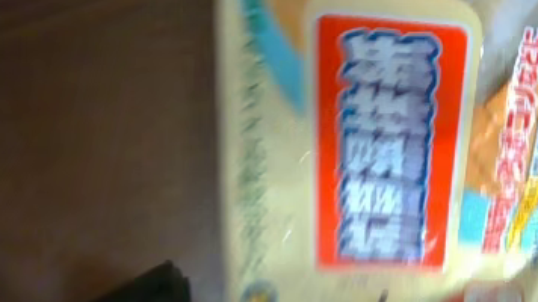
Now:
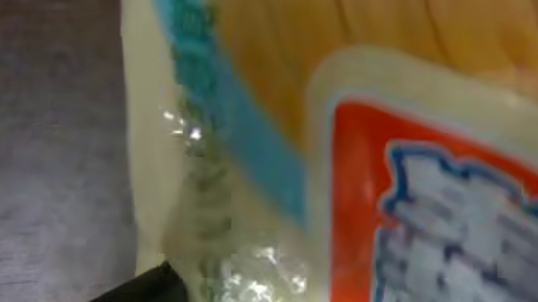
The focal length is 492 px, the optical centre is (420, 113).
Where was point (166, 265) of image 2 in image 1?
on the gripper
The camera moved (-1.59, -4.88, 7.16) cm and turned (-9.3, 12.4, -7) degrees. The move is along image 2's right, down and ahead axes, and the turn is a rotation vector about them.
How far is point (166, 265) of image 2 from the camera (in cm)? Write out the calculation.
Same point in image 1: it moves with the camera, so can't triangulate
Depth ≈ 9.0 cm
